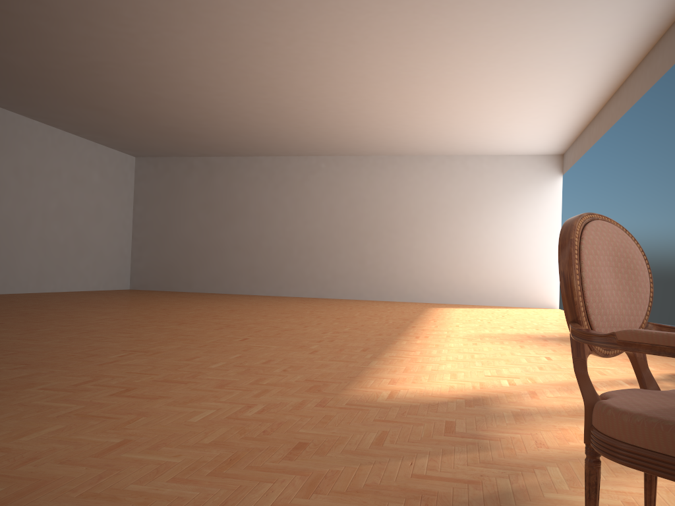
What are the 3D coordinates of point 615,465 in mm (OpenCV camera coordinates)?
(1108, 820, 2332)

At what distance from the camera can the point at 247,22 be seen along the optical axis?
304 inches

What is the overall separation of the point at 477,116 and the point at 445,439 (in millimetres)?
10218

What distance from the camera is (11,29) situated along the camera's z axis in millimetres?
8278

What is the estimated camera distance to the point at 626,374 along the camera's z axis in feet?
15.3

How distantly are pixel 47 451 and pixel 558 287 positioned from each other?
1453 cm

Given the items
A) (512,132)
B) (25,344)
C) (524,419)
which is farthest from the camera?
(512,132)

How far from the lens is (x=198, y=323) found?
24.9 feet

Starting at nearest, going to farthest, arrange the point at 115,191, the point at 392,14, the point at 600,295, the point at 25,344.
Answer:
the point at 600,295 < the point at 25,344 < the point at 392,14 < the point at 115,191

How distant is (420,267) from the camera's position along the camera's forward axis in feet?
51.9

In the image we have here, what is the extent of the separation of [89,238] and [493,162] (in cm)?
1096

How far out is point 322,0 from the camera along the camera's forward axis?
7037 mm

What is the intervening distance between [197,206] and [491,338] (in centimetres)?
1204

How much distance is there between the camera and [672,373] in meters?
4.78

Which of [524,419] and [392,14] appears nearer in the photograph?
[524,419]

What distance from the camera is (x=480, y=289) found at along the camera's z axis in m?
15.5

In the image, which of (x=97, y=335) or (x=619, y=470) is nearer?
(x=619, y=470)

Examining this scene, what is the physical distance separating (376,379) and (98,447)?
2.10 metres

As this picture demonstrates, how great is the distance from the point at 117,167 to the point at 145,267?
305 cm

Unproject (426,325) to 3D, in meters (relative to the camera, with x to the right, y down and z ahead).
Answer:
(1.31, 0.96, 8.54)

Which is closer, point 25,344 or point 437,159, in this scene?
point 25,344

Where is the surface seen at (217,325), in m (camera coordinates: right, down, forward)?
(-1.53, 0.83, 7.42)

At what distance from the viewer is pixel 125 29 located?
8.13 m
